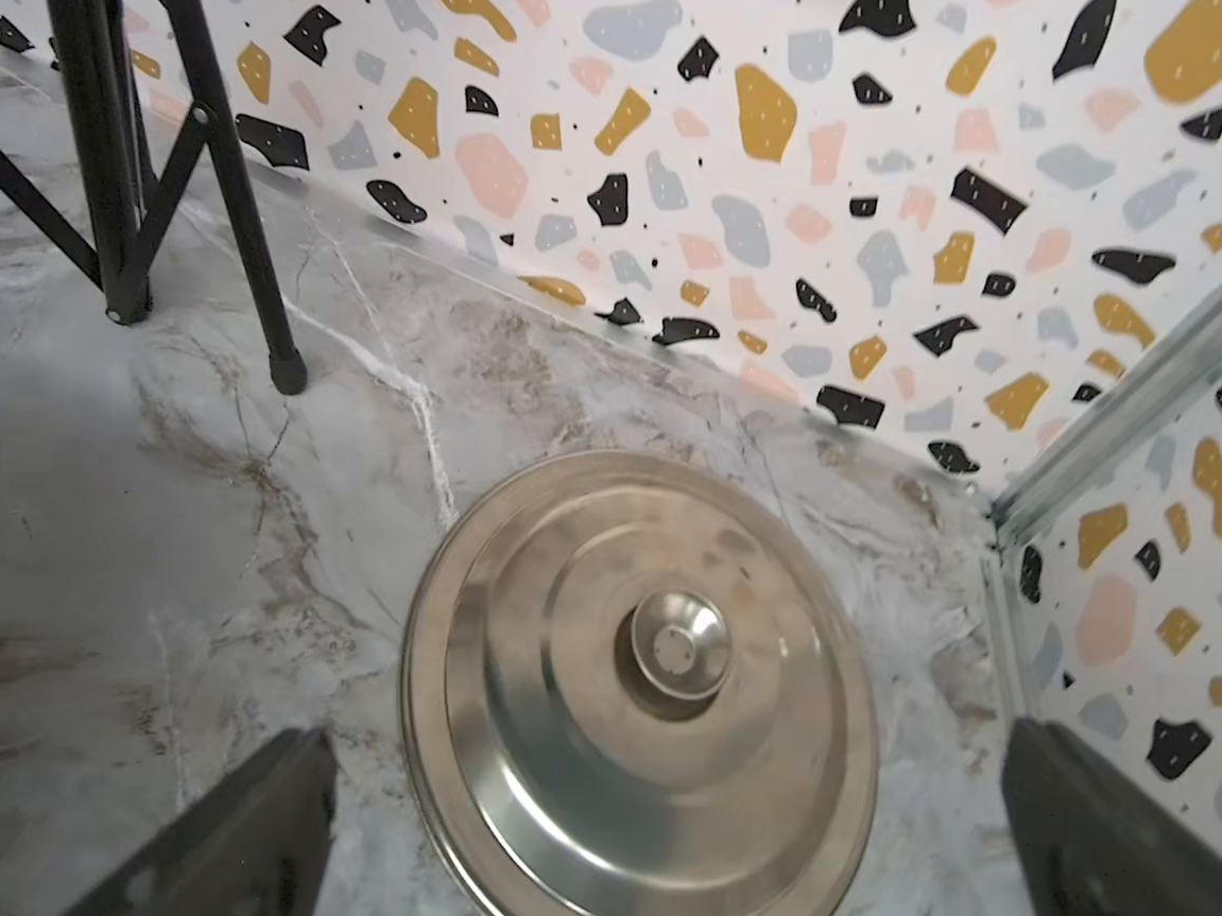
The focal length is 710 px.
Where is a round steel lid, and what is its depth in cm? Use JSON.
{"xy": [641, 737], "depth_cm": 34.8}
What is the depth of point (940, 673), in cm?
45.4
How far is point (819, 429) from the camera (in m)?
0.582
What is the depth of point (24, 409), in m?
0.355
